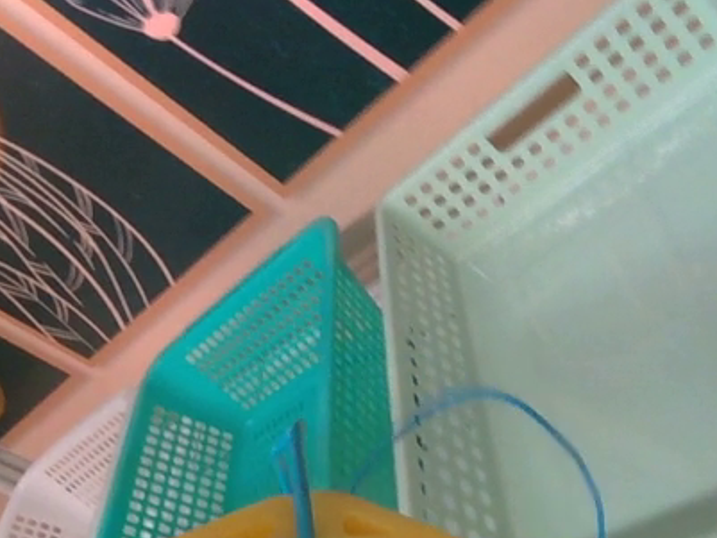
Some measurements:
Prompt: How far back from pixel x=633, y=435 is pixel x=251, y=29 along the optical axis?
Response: Approximately 16.2 centimeters

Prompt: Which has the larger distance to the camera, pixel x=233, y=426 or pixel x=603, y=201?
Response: Pixel x=233, y=426

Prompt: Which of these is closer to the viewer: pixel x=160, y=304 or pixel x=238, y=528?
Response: Pixel x=238, y=528

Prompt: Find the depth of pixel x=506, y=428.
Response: Approximately 43.0 centimeters

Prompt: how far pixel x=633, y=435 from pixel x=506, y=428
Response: Approximately 8.1 centimeters

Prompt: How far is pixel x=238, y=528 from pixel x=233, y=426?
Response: Approximately 59.0 centimeters

